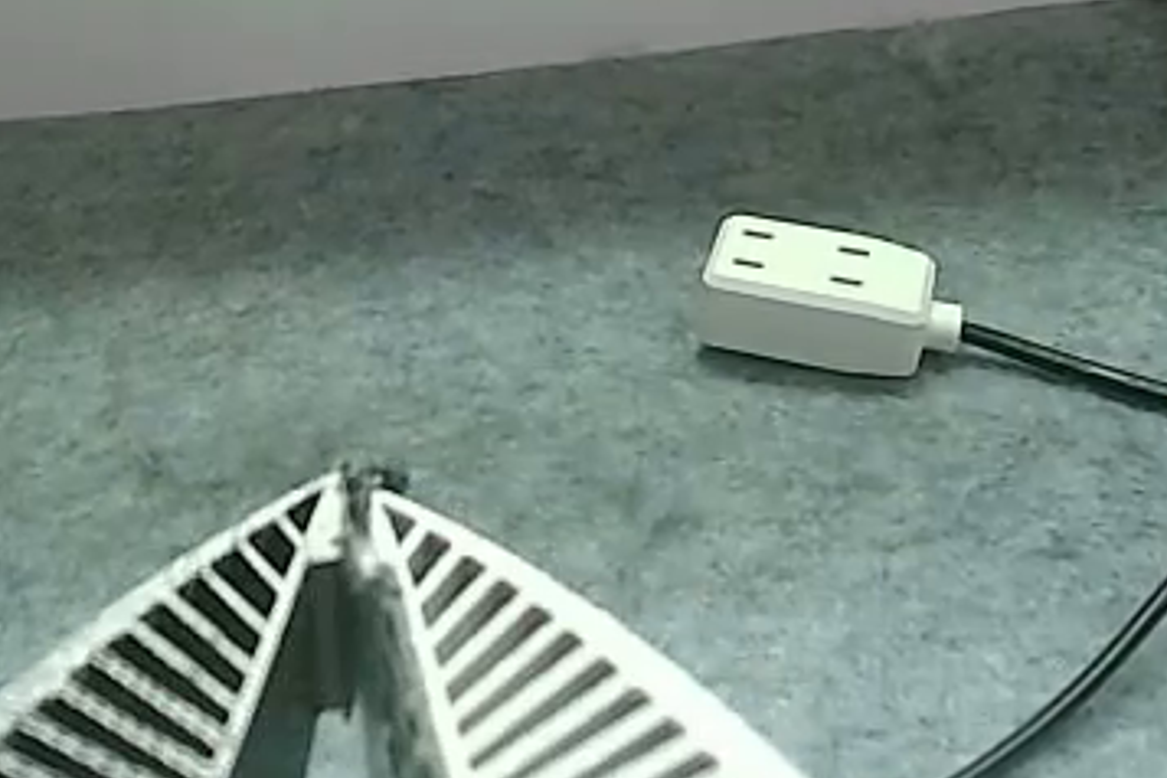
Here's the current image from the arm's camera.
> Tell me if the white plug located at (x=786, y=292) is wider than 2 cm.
Yes.
